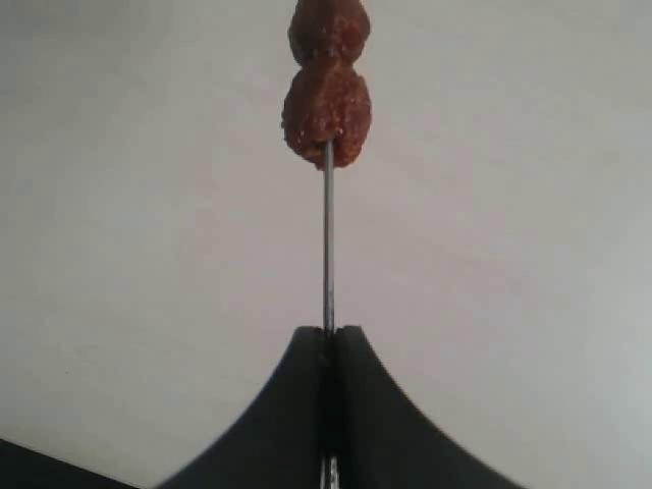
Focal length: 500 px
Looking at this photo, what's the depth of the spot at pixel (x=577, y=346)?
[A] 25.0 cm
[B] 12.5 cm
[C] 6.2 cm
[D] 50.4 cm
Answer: A
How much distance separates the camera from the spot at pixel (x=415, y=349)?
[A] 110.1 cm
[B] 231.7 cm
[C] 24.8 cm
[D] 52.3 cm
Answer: C
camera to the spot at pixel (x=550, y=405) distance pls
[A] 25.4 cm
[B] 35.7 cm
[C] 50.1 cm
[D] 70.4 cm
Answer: A
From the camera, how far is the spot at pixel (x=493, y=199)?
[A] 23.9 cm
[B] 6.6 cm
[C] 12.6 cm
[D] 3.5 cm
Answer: A
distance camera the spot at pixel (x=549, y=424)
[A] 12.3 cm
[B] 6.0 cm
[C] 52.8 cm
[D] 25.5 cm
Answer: D
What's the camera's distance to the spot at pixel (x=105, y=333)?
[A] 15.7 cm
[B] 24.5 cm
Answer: B
